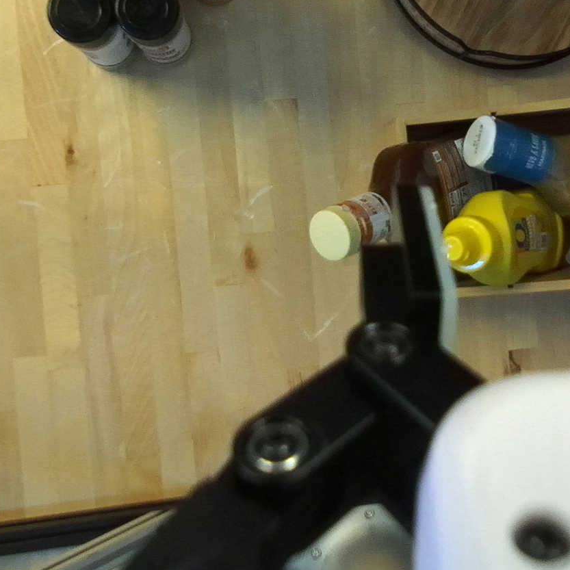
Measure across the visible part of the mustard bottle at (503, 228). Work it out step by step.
Real span ≈ 7.0 cm
Endpoints: (503, 190), (505, 284)
Apparent span = √((505 − 503)² + (284 − 190)²) = 94 px
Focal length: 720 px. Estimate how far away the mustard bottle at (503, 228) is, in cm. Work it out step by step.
Distance from the camera = focal length × real span / apparent span = 720 × 7.0 / 94 = 53.6 cm
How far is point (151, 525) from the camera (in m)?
0.57
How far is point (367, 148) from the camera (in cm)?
62.9
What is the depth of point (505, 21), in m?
0.61
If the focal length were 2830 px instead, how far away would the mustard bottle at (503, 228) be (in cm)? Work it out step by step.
Distance from the camera = focal length × real span / apparent span = 2830 × 7.0 / 94 = 210.7 cm
